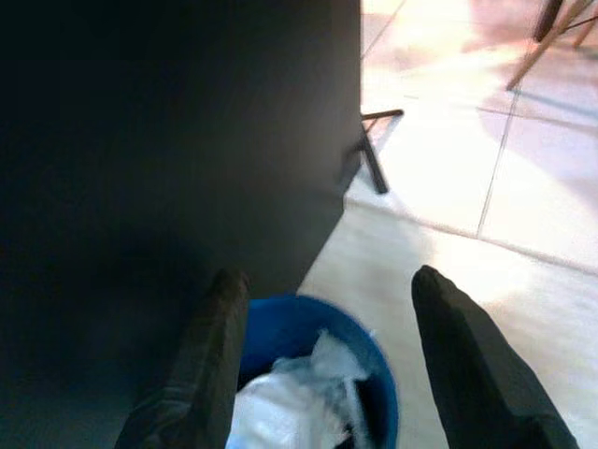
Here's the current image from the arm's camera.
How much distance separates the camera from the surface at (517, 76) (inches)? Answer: 46.5 in.
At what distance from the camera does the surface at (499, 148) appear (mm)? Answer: 1052 mm.
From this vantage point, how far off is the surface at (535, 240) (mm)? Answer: 856 mm.
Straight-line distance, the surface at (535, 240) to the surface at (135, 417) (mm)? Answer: 965 mm.
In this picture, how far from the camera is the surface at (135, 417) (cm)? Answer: 6.9 cm.
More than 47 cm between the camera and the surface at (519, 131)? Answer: Yes.
